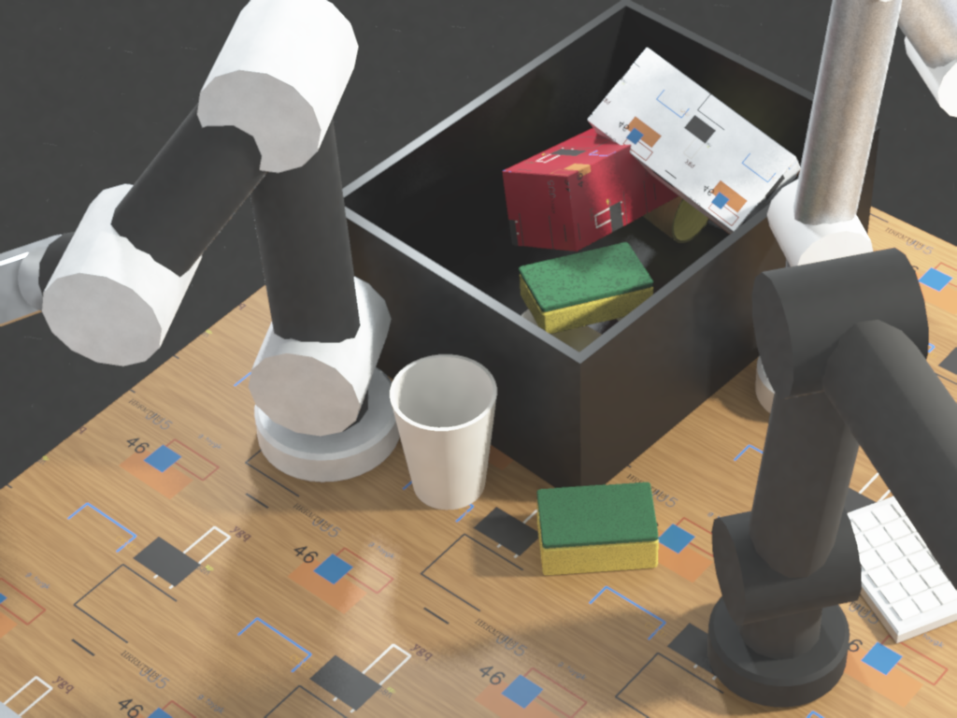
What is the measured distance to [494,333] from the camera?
1892 mm

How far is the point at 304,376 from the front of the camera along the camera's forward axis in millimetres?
1894

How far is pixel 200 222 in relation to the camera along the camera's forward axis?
1.74 metres

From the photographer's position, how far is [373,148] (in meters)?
3.76

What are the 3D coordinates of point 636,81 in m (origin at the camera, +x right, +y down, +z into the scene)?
(0.141, -0.247, 2.031)

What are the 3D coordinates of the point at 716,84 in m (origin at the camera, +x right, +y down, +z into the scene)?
(0.224, -0.258, 2.137)

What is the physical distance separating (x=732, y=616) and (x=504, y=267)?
526 mm

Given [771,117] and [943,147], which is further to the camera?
[943,147]

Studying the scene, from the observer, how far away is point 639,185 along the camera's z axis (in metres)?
2.04

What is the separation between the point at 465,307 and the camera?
1.90m

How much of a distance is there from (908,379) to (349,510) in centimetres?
65.7

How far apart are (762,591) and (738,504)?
246mm

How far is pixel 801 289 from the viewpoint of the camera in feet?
4.79

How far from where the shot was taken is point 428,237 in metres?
2.11

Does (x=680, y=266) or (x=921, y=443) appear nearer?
(x=921, y=443)

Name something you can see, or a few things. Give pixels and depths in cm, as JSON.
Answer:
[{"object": "sponge", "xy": [597, 528], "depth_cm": 187.0}, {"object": "box", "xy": [578, 193], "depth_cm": 196.5}]

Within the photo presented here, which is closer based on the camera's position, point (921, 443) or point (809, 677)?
point (921, 443)

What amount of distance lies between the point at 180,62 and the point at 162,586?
85.96 inches
